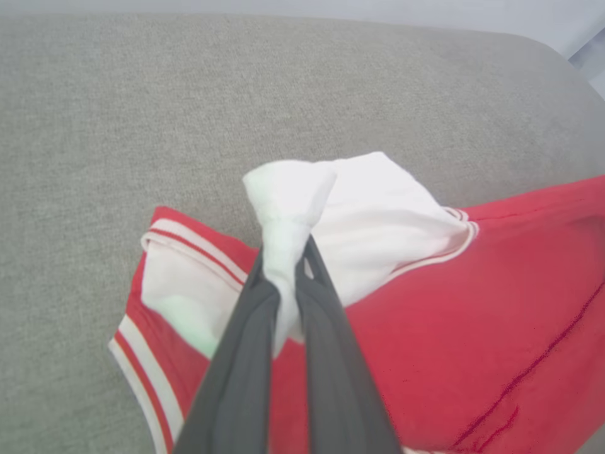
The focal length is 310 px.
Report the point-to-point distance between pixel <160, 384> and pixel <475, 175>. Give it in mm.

294 mm

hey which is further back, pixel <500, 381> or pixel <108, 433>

pixel <500, 381>

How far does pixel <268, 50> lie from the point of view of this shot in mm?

293 mm

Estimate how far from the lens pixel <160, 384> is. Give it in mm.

153 mm

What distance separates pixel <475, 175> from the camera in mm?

287 mm

